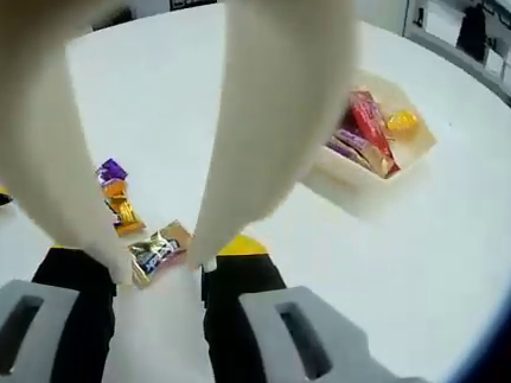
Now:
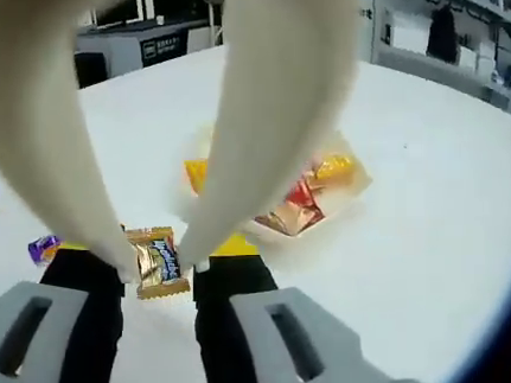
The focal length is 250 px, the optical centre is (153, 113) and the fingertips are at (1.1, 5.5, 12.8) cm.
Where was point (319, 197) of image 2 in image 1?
[392, 148]
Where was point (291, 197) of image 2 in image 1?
[373, 141]
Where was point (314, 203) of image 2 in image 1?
[390, 152]
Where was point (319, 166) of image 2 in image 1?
[389, 118]
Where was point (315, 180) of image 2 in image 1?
[387, 131]
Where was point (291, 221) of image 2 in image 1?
[376, 164]
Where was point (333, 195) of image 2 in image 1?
[402, 149]
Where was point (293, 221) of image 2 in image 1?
[378, 165]
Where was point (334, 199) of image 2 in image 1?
[402, 155]
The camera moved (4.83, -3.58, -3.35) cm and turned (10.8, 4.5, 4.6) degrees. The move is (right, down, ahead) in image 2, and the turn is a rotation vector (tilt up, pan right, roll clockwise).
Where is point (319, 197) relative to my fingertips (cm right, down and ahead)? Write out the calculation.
In image 1: (392, 148)
Lens distortion: too large to triangulate
Depth by eye: about 19.0 cm
Right of the camera: about 15.7 cm
Down from the camera: about 8.0 cm
Offset = (right, down, depth) - fingertips = (15.7, 8.0, 19.0) - (1.1, 5.5, 12.8) = (14.6, 2.5, 6.2) cm
Is that point where the fingertips would close? no
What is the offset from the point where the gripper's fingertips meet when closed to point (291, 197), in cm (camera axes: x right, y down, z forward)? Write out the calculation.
In image 1: (373, 141)
Lens distortion: too large to triangulate
Depth by eye: about 18.2 cm
Right of the camera: about 11.7 cm
Down from the camera: about 7.2 cm
Offset = (right, down, depth) - fingertips = (11.7, 7.2, 18.2) - (1.1, 5.5, 12.8) = (10.6, 1.7, 5.4) cm
Is that point where the fingertips would close? no
